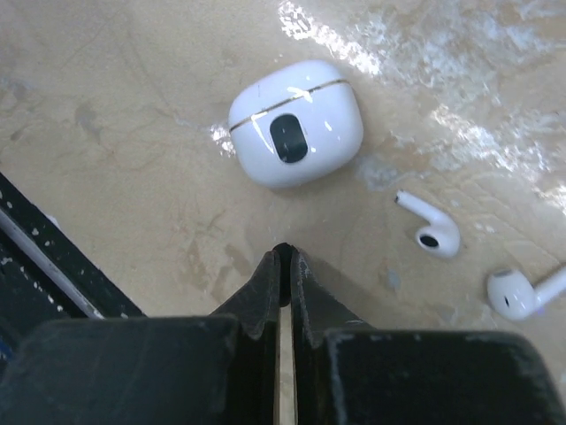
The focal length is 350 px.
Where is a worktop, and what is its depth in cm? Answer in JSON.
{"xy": [107, 159], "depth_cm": 19.4}
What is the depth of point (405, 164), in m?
0.143
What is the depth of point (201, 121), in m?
0.171
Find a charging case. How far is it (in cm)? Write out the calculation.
Location: (296, 122)
Opposite edges: (235, 150), (354, 100)
Span in pixels = sqrt((354 - 235)**2 + (150 - 100)**2) = 129 px
True span ~ 5.1 cm
Distance from the camera = focal length * true span / span in pixels = 350 * 5.1 / 129 = 13.8 cm
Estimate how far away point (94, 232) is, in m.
0.204
